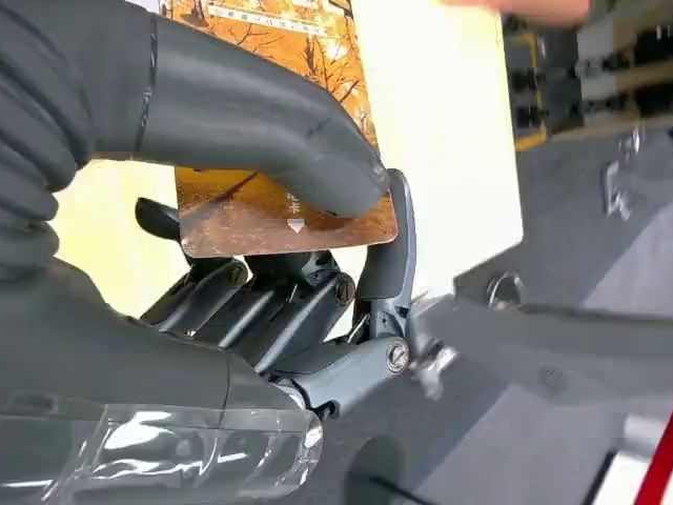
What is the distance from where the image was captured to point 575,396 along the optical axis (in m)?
1.304

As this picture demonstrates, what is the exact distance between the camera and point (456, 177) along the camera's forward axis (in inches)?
20.73

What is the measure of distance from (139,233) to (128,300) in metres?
0.042

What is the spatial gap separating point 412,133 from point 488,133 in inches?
6.31

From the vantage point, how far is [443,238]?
0.510m

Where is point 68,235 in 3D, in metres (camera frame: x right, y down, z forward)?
(-0.149, -0.010, 0.265)

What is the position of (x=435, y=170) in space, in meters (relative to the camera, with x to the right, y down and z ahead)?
(0.111, -0.091, 0.499)

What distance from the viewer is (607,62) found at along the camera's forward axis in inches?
83.15

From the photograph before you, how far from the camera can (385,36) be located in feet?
1.455

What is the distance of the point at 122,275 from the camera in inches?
11.14

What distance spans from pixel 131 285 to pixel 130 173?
0.069 metres

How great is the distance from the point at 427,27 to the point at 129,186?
14.44 inches

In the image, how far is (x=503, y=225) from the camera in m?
0.601

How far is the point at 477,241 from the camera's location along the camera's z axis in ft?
1.831

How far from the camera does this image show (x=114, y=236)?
0.281m

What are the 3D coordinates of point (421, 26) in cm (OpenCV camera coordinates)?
(9.2, -24.3, 48.2)

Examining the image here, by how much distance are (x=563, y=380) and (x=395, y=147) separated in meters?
1.160

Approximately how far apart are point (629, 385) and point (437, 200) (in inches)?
41.81
